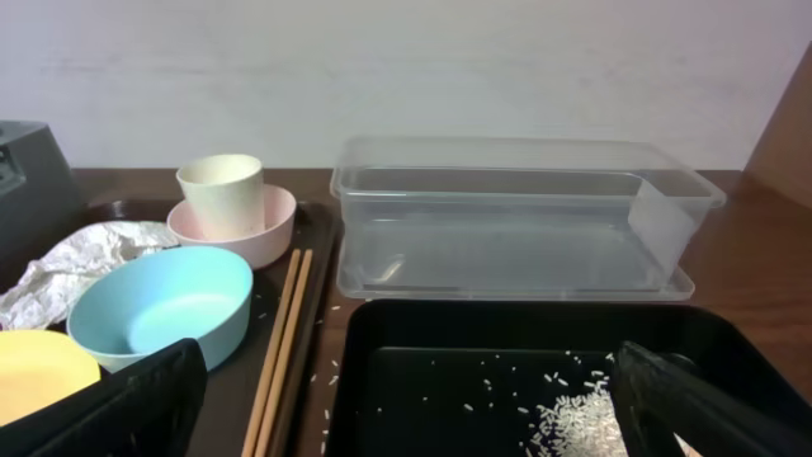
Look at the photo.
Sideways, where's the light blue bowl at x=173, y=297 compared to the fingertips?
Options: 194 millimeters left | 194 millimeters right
194 millimeters left
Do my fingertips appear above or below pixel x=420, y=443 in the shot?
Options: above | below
above
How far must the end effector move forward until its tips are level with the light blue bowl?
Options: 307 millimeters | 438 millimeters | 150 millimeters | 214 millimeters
214 millimeters
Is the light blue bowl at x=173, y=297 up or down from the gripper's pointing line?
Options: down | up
down
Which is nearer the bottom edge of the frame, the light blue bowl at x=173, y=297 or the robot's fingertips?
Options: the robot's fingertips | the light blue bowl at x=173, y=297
the robot's fingertips
